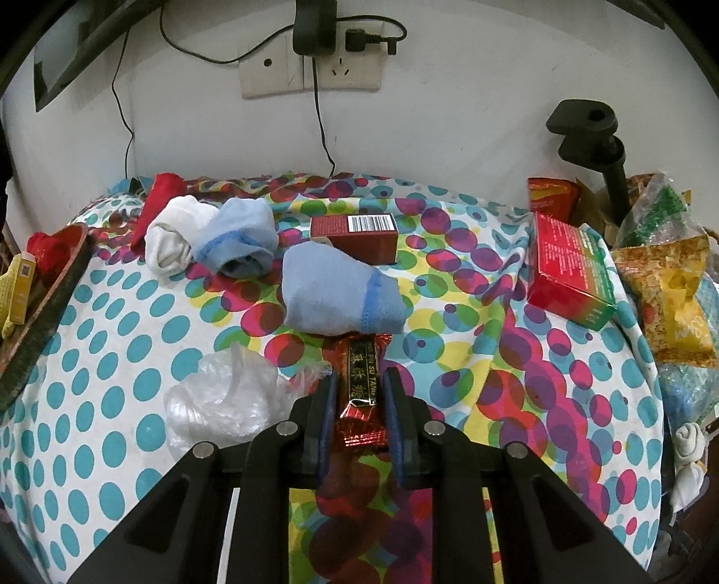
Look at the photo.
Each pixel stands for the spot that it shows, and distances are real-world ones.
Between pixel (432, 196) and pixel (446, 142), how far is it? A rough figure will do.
7 centimetres

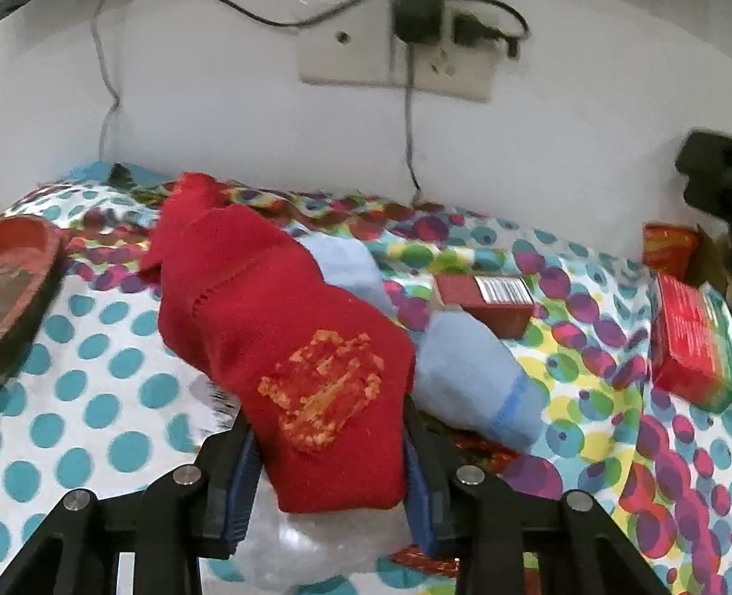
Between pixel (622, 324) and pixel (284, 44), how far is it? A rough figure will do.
37 centimetres

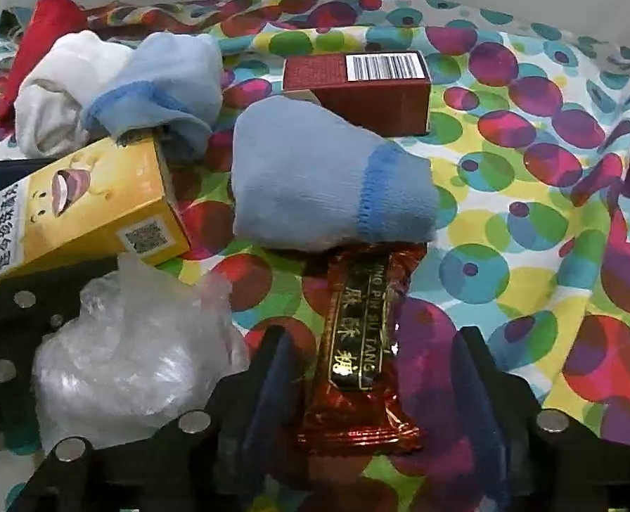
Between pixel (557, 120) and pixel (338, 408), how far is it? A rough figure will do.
17 centimetres

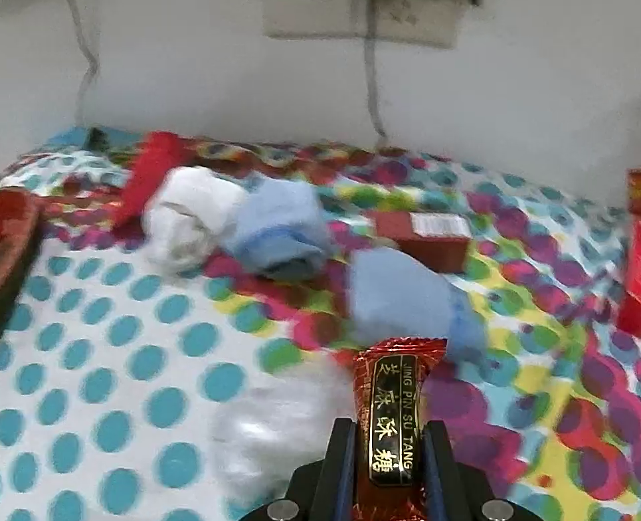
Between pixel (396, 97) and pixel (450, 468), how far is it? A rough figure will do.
33 centimetres

